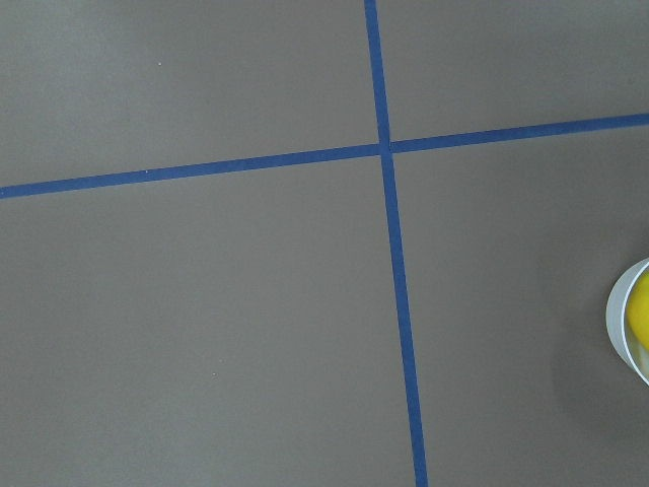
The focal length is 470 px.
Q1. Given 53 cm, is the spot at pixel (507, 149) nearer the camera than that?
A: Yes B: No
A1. A

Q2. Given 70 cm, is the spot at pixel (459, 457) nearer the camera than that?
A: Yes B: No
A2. A

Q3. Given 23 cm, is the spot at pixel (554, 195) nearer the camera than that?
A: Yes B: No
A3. B

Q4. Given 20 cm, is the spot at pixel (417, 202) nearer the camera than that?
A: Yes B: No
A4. B

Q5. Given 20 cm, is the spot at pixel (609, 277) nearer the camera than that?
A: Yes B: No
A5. B

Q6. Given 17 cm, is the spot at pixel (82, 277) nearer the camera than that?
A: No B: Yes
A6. A

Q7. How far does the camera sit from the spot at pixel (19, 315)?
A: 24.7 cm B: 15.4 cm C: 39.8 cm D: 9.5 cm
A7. C

